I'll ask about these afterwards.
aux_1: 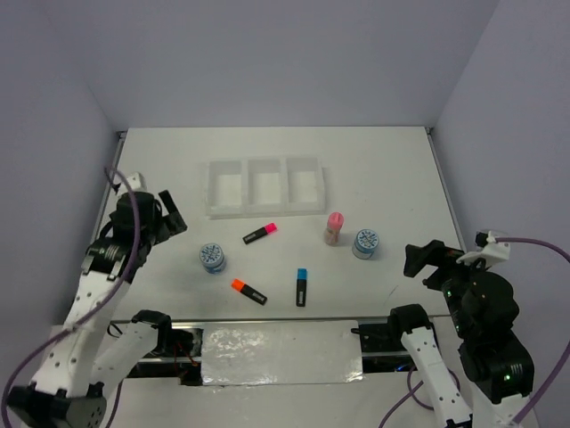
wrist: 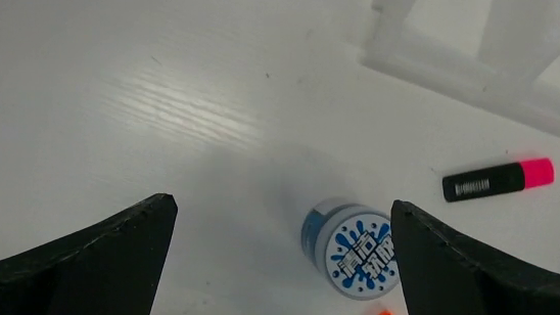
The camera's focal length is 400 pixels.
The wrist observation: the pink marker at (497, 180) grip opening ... 2.6 cm
